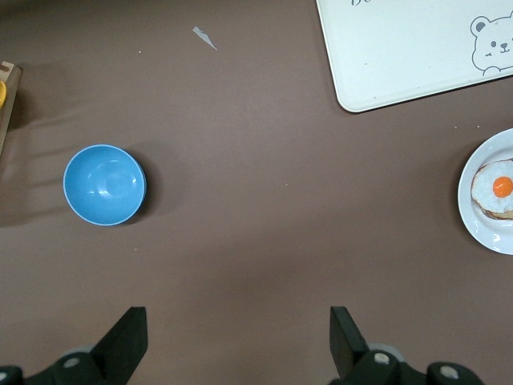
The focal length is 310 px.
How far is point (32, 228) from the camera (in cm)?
56.9
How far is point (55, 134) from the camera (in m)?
0.553
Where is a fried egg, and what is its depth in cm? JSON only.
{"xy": [492, 184], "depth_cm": 52.8}
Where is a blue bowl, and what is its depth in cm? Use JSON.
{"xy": [104, 180], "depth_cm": 54.8}
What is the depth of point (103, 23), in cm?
53.4
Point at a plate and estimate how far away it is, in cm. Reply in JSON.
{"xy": [492, 233], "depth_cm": 54.7}
